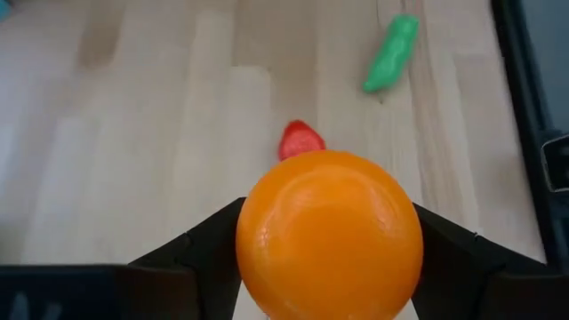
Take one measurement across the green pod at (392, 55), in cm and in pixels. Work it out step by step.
True span ≈ 2.6 cm
Edges: (380, 49), (405, 61)
Span in the image = √((405 − 380)² + (61 − 49)²) = 28 px
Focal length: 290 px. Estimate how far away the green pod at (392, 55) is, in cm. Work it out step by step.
Depth = focal length × true span / span in the image = 290 × 2.6 / 28 = 26.9 cm
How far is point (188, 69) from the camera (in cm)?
31.6
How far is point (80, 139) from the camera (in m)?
0.301
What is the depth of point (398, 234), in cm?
6.8
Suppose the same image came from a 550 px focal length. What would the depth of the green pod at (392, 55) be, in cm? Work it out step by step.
Depth = focal length × true span / span in the image = 550 × 2.6 / 28 = 51.1 cm
